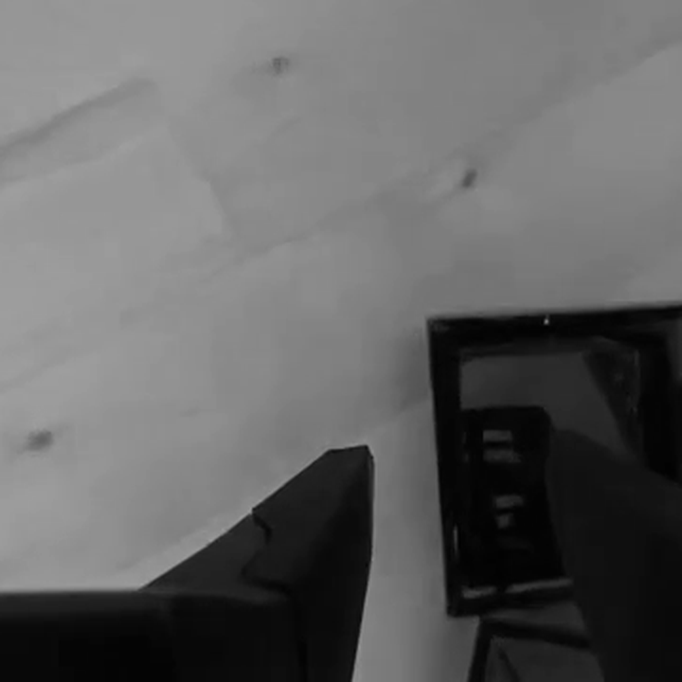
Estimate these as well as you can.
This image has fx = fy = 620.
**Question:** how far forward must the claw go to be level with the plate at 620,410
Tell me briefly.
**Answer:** 3.3 cm or so.

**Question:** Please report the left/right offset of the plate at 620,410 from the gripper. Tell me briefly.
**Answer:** Around 4.2 cm right.

